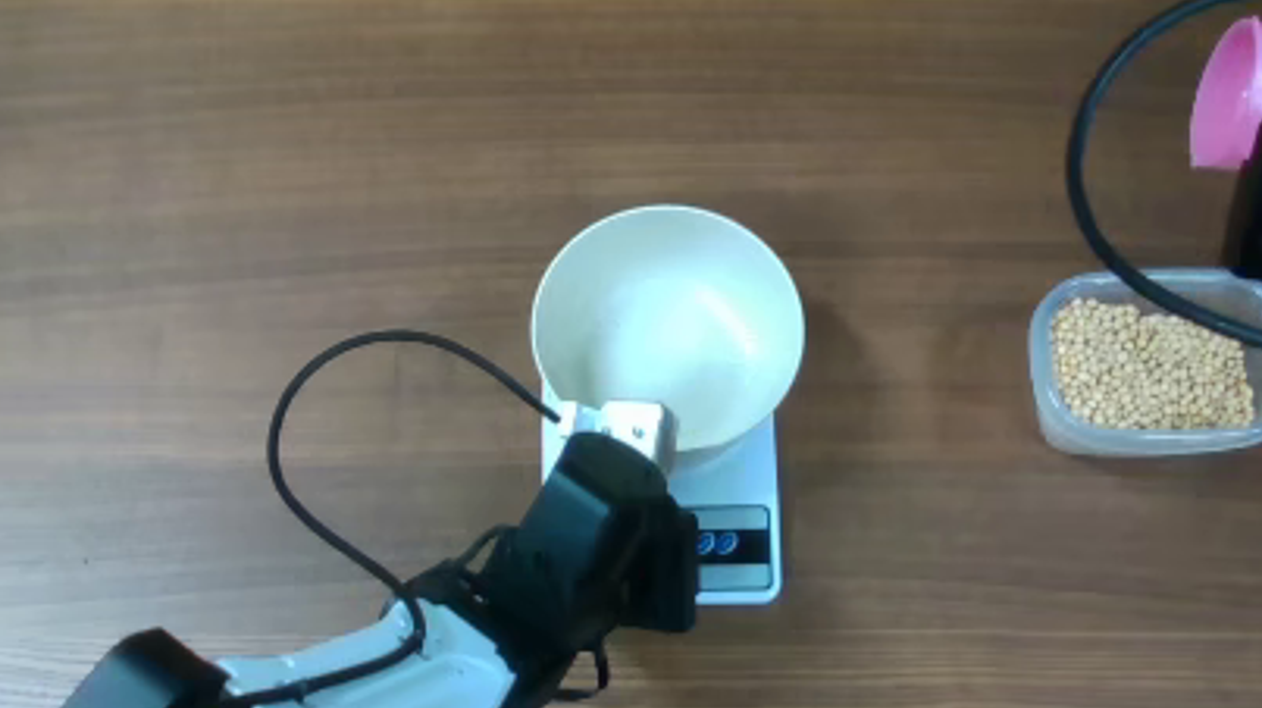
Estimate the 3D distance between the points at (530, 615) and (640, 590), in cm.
10.7
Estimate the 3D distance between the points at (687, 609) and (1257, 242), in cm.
35.1
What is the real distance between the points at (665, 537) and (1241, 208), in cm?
34.2
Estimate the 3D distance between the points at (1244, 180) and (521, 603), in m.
0.372
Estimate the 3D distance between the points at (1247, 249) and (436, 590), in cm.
38.0
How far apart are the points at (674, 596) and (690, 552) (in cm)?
2.8
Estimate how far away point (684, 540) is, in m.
0.798
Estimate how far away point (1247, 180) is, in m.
0.578
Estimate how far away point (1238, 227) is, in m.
0.585
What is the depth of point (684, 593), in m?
0.806
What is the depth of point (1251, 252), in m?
0.589
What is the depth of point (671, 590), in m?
0.810
